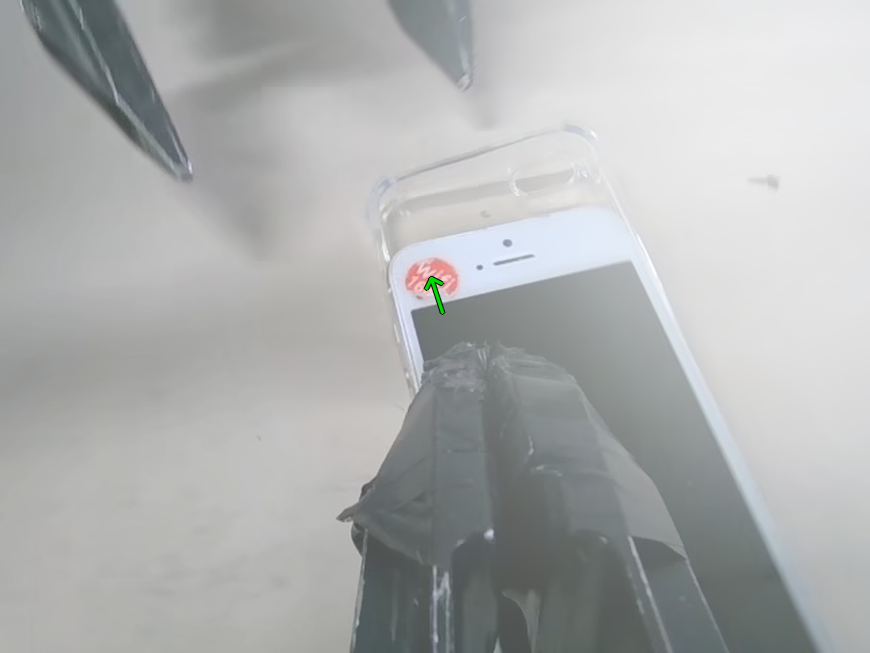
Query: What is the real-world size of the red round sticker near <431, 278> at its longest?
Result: 0.5 inches
